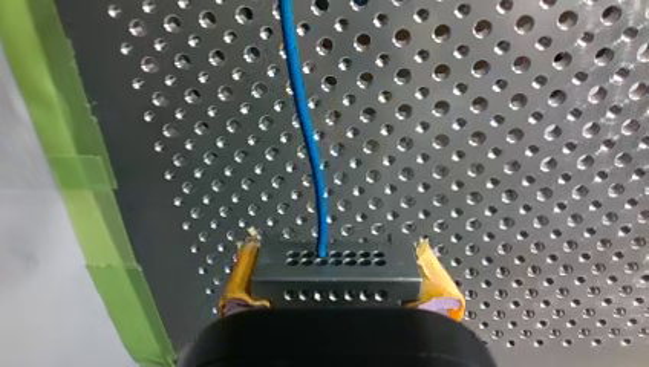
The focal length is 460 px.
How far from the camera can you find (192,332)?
37.7 centimetres

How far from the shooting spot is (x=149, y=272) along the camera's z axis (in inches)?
13.65

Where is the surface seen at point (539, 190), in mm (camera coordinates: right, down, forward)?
(128, -4, 278)

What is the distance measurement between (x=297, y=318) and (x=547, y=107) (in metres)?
0.221

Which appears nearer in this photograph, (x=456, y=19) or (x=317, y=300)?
(x=317, y=300)

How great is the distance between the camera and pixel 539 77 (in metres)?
0.246

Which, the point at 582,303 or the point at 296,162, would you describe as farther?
the point at 582,303

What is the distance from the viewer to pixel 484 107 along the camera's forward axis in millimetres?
256

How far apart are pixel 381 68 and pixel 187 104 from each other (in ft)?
0.377

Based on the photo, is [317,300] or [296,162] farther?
[296,162]

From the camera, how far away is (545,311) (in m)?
0.327

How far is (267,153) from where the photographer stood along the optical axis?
0.284 metres

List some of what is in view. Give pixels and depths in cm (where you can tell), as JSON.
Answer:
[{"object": "blue cable", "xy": [306, 130]}, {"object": "black connector", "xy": [337, 265], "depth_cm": 11.8}]

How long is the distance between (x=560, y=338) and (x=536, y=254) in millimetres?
84

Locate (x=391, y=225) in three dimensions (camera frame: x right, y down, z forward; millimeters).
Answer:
(42, 19, 302)

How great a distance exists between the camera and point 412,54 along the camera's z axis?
24.3 cm

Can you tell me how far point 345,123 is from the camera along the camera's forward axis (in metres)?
0.268

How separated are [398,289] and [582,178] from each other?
8.27 inches
